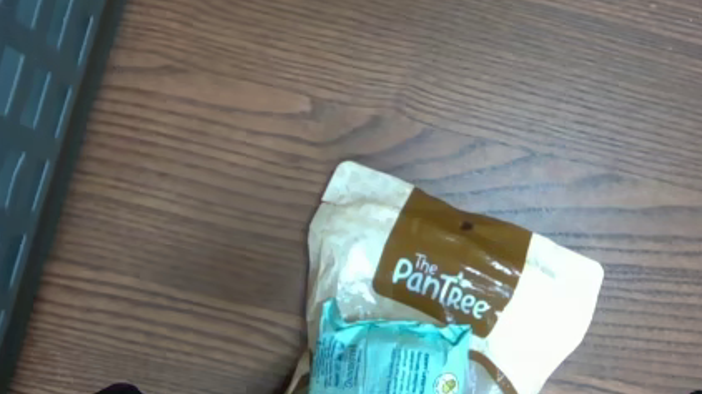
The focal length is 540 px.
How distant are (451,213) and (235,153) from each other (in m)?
0.13

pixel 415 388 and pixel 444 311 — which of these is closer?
pixel 415 388

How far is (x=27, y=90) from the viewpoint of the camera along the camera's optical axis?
0.782 feet

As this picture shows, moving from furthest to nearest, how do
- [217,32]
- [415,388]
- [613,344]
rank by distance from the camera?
[217,32] → [613,344] → [415,388]

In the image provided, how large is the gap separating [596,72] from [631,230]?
0.10 metres

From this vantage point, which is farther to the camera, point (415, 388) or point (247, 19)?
point (247, 19)

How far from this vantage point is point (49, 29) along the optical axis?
244mm

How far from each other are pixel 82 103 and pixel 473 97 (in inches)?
8.25

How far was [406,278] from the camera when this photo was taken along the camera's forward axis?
270 mm

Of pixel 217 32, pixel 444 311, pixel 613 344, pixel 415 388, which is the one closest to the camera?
pixel 415 388

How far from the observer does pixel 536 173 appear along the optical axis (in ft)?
1.01

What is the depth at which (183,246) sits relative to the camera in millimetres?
310

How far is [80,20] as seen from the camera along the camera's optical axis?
0.876 feet

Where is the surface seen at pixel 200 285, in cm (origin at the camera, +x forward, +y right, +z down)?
(30.7, -8.2, 4.9)

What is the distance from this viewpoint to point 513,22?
0.32 meters

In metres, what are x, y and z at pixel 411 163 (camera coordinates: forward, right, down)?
(0.311, 0.035, -0.019)

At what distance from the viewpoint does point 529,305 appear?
0.878 feet

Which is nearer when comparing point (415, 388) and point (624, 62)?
point (415, 388)

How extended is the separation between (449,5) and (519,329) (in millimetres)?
191

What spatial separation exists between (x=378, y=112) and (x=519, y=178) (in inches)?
3.56

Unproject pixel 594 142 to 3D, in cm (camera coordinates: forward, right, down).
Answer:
(30.8, 14.4, -3.3)

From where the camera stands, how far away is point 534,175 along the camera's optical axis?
30.7 cm

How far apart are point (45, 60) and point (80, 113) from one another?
0.256 ft
